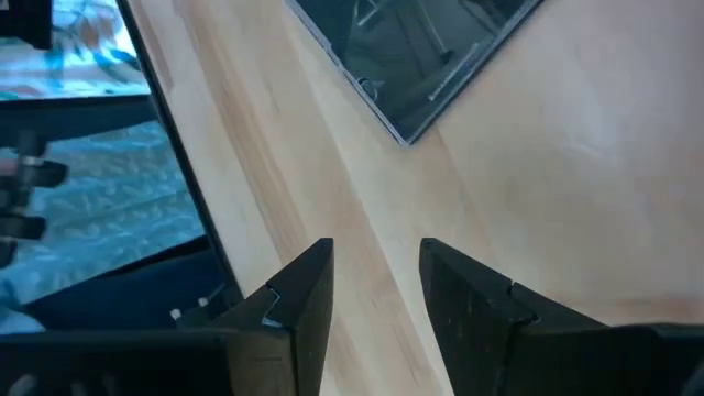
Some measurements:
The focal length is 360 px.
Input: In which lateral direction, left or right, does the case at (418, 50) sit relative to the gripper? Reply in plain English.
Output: Relative to the gripper, the case at (418, 50) is on the right.
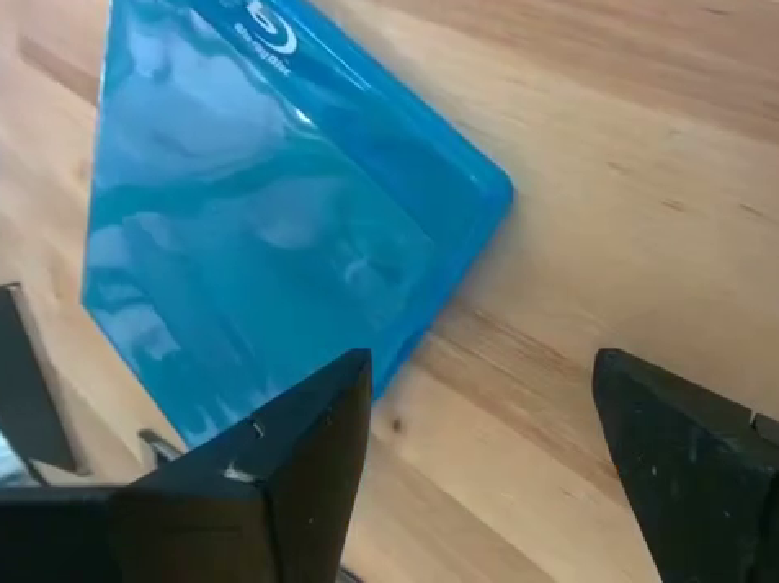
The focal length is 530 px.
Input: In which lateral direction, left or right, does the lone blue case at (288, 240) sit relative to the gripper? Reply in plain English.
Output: Relative to the gripper, the lone blue case at (288, 240) is on the left.
